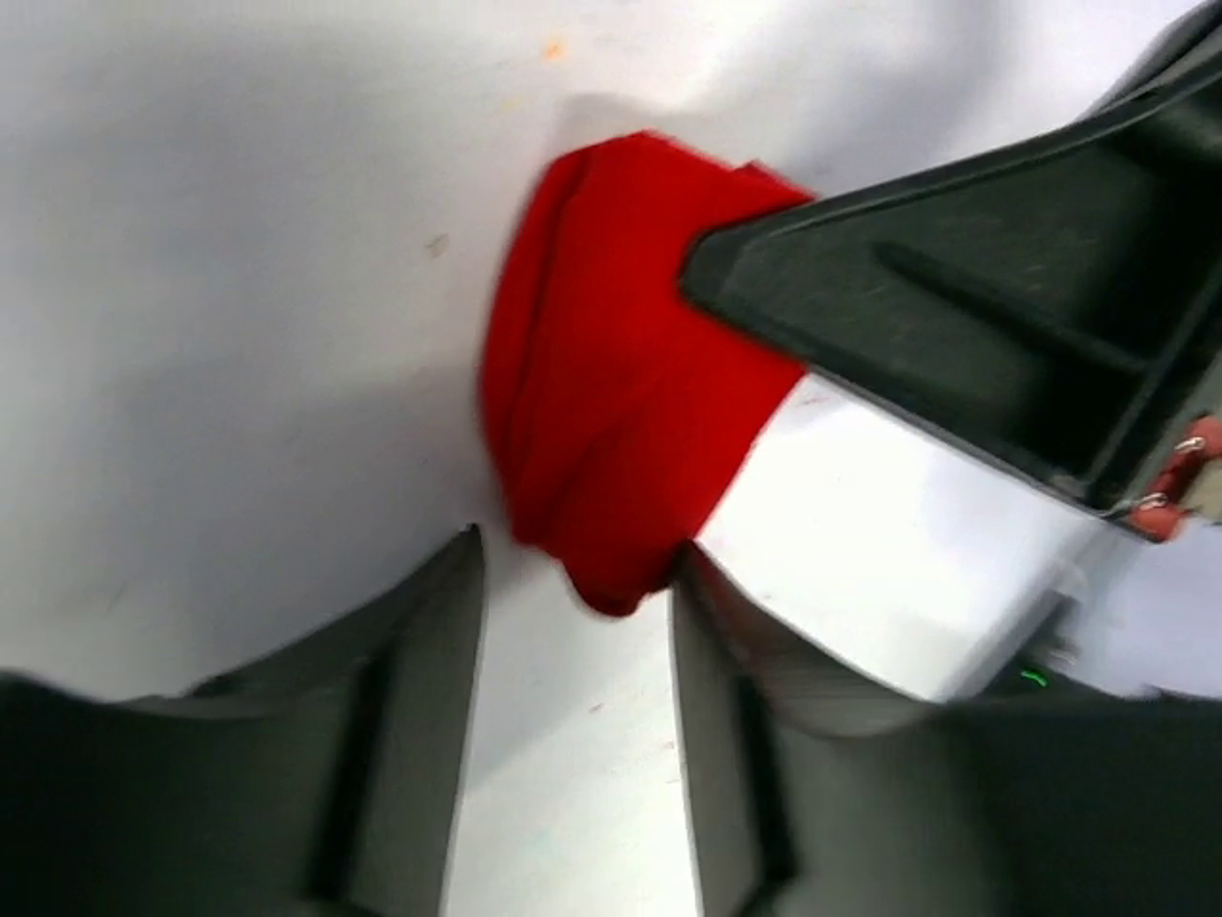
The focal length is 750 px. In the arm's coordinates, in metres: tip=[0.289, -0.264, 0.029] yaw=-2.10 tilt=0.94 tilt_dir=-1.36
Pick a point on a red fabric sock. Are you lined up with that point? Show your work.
Red fabric sock: pixel (625, 405)
Spot straight below the gripper: (578, 552)
Offset right in the image ≈ 0.002 m
Offset up in the image ≈ 0.030 m
Image right, in the arm's axes = (cos(yaw), sin(yaw)) = (cos(-2.10), sin(-2.10)) = (-0.505, -0.863)
Image up, in the arm's axes = (-sin(yaw), cos(yaw)) = (0.863, -0.505)
Move = offset right * image right + offset up * image up = 0.002 * (-0.505, -0.863) + 0.030 * (0.863, -0.505) = (0.025, -0.017) m
Target = tip + move = (0.289, -0.264) + (0.025, -0.017) = (0.314, -0.281) m
Length of the move = sqrt(0.025^2 + (-0.017)^2) = 0.030 m
Lined up (within 0.02 m)? 0.030 >= 0.02, so no
